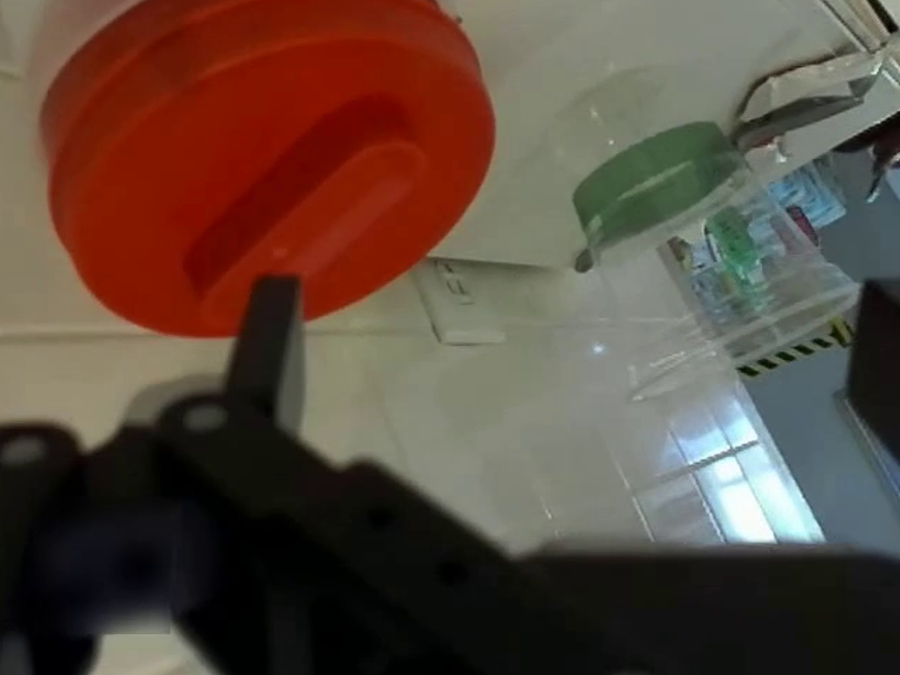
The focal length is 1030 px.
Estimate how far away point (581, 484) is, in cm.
57.8
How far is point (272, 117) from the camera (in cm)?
23.5
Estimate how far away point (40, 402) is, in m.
0.320
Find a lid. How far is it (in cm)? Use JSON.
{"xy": [269, 110], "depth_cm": 23.3}
